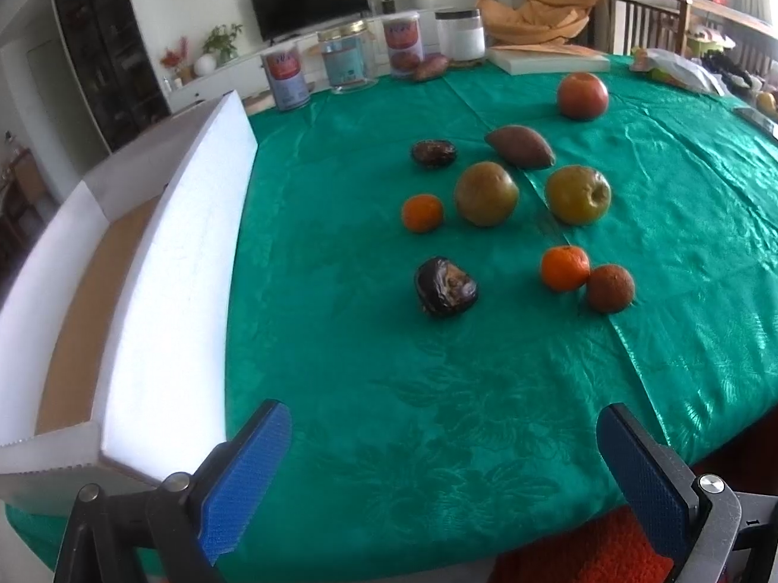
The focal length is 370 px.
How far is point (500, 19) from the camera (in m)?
1.67
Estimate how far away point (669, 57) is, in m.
0.49
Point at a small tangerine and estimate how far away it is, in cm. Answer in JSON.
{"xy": [422, 212], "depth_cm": 27.6}
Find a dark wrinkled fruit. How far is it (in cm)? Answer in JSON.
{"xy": [445, 286], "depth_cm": 22.0}
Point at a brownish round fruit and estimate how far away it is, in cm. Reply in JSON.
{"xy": [609, 288], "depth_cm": 20.7}
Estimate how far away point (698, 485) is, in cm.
6.3
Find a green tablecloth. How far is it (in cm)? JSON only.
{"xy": [387, 381], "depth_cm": 21.1}
